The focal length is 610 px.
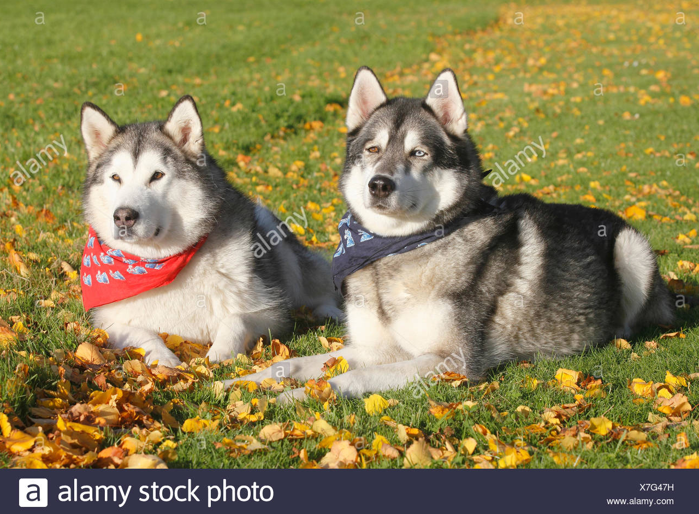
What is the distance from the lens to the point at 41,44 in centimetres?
1992

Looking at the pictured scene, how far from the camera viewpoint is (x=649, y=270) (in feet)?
17.3

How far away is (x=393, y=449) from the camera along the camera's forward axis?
334cm

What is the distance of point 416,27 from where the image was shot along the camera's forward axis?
24.8m

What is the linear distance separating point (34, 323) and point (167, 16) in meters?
24.2

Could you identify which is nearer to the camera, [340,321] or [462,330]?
[462,330]

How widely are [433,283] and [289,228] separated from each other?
2419mm

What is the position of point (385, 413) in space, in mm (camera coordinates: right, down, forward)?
(227, 975, 3836)

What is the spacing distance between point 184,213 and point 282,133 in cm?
759

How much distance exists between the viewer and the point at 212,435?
3.47m

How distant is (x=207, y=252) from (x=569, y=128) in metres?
10.9

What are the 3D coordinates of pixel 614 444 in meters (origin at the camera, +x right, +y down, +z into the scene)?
(1.49, 1.05, 3.45)

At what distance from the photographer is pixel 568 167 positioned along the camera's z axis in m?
11.1

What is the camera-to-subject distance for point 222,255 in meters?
5.19

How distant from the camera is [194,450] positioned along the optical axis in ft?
10.9

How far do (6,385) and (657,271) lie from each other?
5043mm

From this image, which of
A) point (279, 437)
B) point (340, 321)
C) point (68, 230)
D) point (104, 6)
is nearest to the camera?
point (279, 437)

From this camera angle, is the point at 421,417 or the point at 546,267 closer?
the point at 421,417

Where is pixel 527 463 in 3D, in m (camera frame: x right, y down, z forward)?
(0.95, 1.10, 3.28)

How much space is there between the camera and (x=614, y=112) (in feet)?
48.6

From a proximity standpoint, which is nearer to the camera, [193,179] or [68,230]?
[193,179]

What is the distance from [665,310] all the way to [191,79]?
14.6 m

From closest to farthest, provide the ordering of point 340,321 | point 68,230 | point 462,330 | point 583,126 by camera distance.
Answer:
point 462,330 → point 340,321 → point 68,230 → point 583,126
